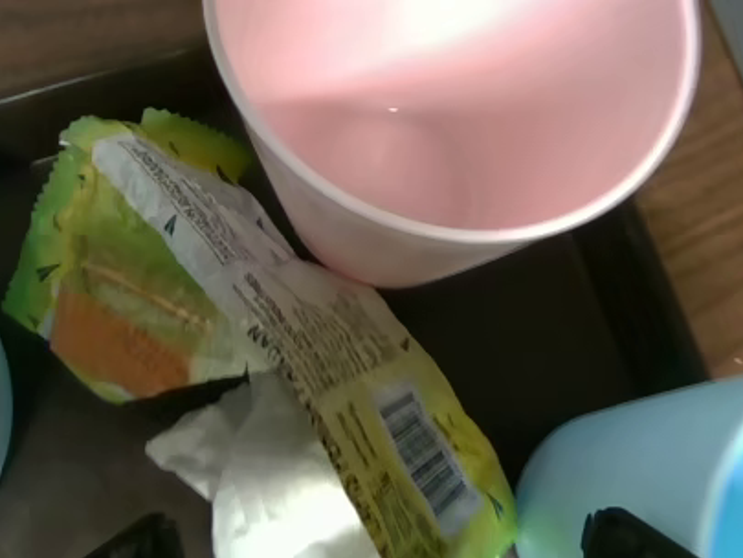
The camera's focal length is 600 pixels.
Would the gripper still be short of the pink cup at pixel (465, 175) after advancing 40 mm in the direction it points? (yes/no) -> Yes.
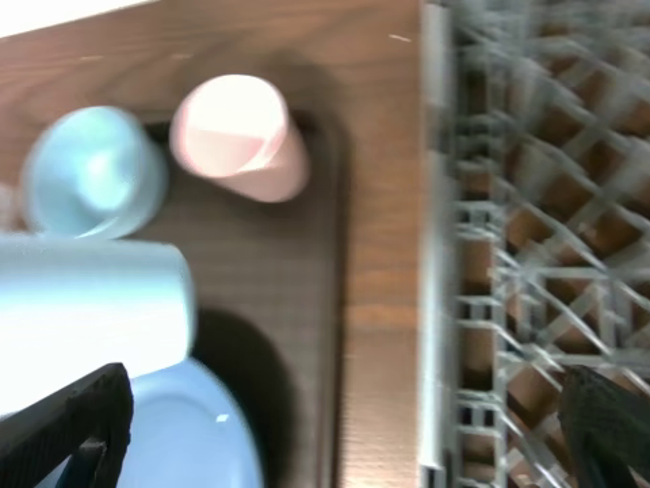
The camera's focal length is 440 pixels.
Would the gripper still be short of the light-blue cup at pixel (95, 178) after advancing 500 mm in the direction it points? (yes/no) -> No.
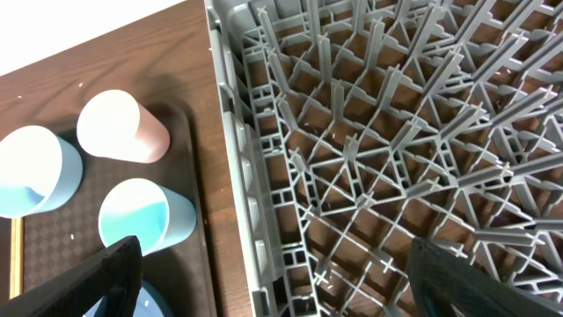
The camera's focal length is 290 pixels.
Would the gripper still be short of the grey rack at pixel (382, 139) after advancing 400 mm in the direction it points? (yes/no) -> No.
